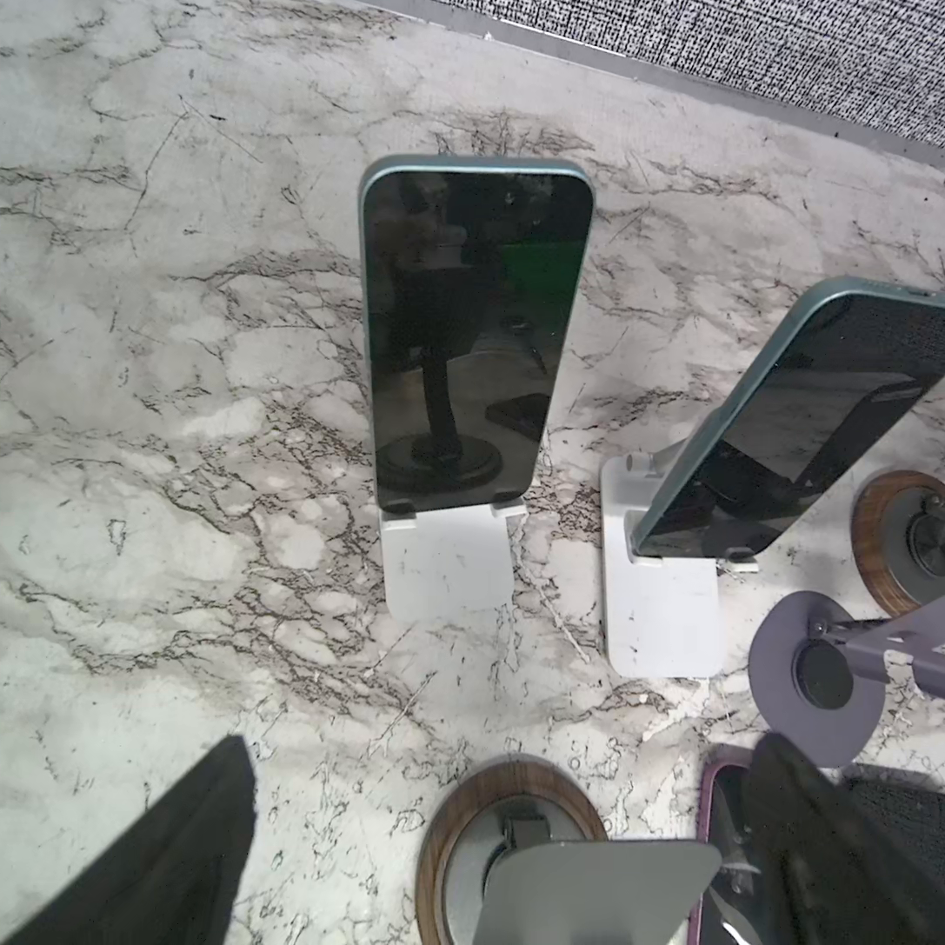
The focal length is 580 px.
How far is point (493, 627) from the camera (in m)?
0.299
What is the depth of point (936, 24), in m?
0.410
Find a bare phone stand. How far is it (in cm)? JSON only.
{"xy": [818, 675], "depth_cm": 32.2}
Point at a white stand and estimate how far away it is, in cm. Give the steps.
Position in the image: (448, 562)
Edges: (384, 569), (511, 557)
Size in pixels = sqrt((511 - 384)^2 + (569 - 557)^2) = 128 px
Physical size: about 6.5 cm
Distance from the camera = focal length * physical size / size in pixels = 580 * 6.5 / 128 = 29.5 cm
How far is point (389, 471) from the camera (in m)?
0.236
